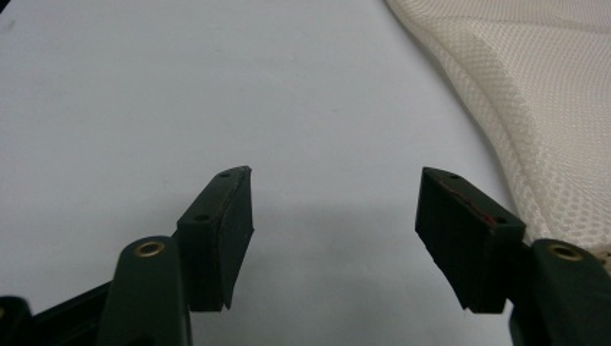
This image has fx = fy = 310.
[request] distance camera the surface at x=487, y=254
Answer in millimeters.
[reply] 69mm
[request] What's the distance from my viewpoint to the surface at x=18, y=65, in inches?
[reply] 6.1in
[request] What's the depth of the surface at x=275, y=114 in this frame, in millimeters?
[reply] 162mm
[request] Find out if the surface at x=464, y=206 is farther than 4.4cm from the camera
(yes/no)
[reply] Yes
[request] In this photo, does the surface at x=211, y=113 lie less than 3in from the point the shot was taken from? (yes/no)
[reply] No
